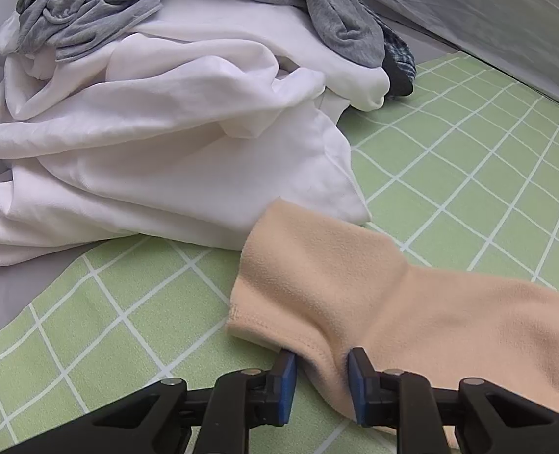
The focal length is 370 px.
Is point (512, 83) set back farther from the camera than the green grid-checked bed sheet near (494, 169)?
yes
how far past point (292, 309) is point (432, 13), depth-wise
284 millimetres
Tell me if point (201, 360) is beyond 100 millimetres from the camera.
yes
